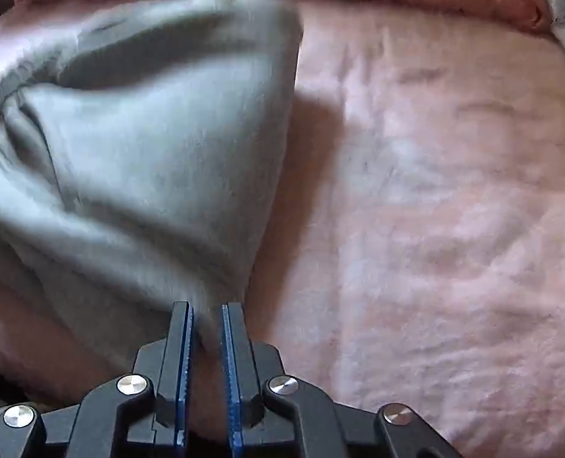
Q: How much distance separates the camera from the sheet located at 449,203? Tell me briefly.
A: 8.4 in or so.
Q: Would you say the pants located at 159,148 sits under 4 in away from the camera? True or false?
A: false
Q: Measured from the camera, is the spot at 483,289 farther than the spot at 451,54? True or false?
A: false
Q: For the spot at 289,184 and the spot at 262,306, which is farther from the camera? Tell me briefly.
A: The spot at 289,184 is the farther one.
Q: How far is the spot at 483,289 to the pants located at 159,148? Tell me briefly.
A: Looks like 7.4 in.
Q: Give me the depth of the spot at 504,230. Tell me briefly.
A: It's roughly 7.8 in from the lens.
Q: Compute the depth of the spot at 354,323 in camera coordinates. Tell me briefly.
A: Roughly 7.0 in.
